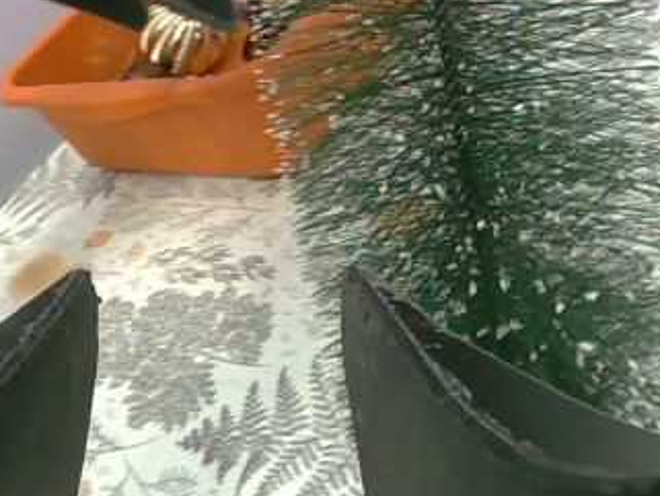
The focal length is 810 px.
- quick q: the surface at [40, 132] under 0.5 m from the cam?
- no
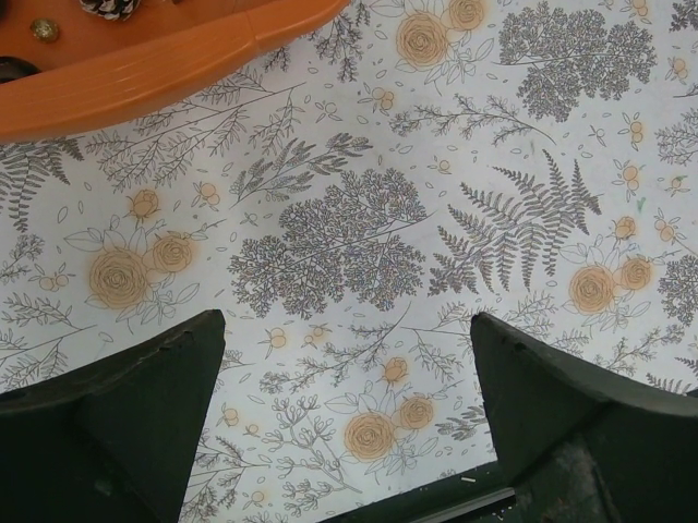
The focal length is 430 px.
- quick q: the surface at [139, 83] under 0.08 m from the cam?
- no
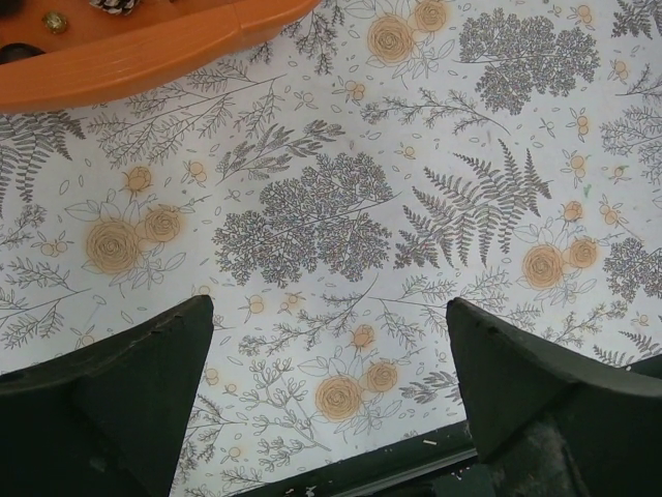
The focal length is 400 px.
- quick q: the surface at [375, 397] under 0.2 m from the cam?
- no
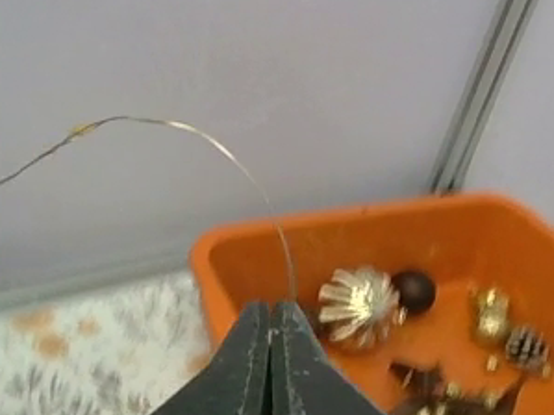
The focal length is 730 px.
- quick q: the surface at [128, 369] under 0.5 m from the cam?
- no
